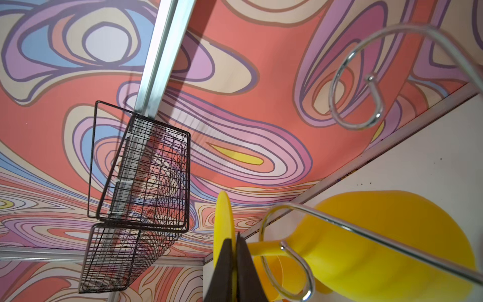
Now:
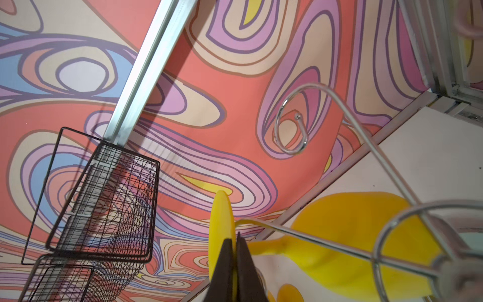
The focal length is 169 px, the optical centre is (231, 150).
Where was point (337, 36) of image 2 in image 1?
out of view
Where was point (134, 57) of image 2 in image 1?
[154, 14]
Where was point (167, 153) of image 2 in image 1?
[197, 123]
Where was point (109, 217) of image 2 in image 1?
[149, 182]
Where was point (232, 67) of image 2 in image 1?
[267, 16]
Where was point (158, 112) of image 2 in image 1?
[185, 80]
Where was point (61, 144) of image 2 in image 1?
[99, 117]
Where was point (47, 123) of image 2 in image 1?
[84, 97]
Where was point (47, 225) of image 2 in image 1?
[100, 186]
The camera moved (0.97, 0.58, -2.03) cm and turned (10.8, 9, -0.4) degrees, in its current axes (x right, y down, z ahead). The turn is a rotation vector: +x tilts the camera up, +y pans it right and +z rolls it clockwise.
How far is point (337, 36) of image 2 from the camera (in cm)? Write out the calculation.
In image 1: out of view, so can't triangulate
Depth by eye ≈ 27.0 cm
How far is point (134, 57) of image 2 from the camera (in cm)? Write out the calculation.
In image 1: (154, 14)
Lens distortion: small, but non-square pixels can throw off triangulation
Depth by eye ≈ 24.1 cm
